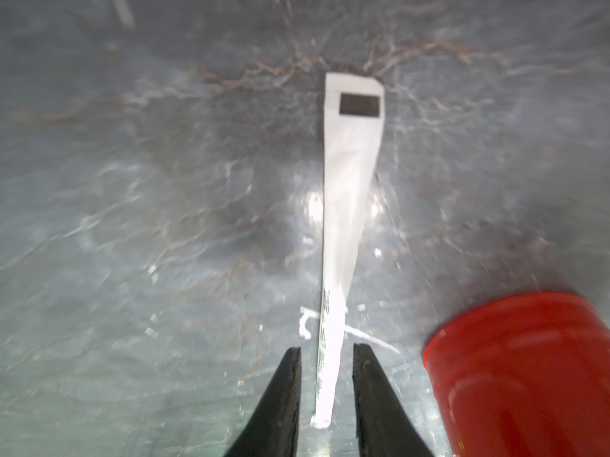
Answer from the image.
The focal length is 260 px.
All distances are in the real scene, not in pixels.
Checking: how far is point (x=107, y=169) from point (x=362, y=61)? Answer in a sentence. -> A straight line from point (x=107, y=169) to point (x=362, y=61) would be 3.0 inches long.
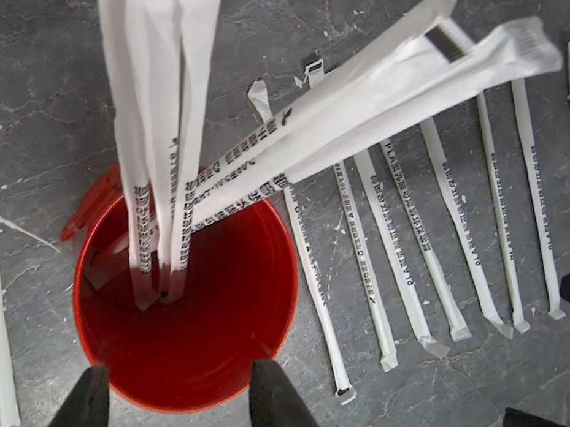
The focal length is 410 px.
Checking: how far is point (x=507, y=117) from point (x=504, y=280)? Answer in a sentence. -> A straight line from point (x=507, y=117) to point (x=504, y=280) would be 5.2 inches long.
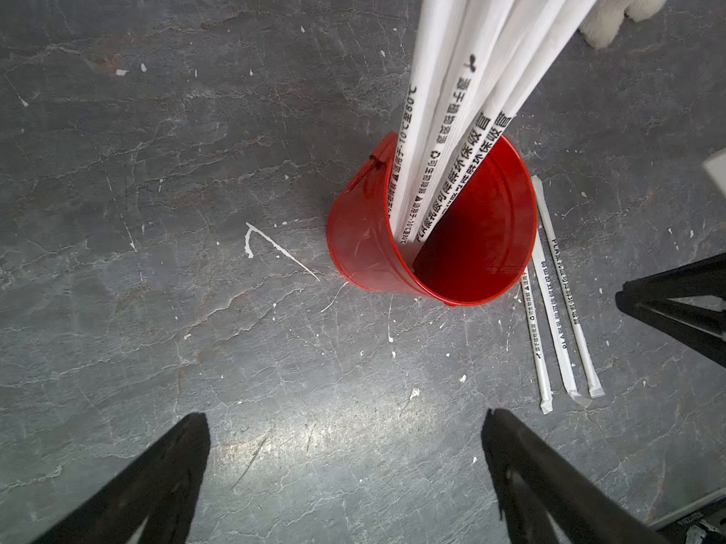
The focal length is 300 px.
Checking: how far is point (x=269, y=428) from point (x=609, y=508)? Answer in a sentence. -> A straight line from point (x=269, y=428) to point (x=609, y=508) would be 8.5 inches long.
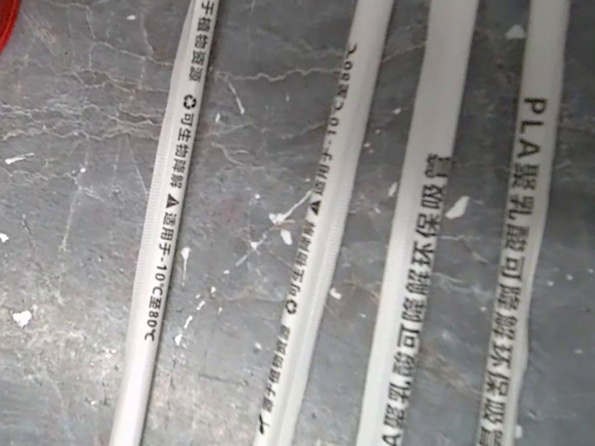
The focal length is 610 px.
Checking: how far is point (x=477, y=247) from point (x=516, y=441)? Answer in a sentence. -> A straight line from point (x=477, y=247) to point (x=516, y=441) would be 2.1 inches long.
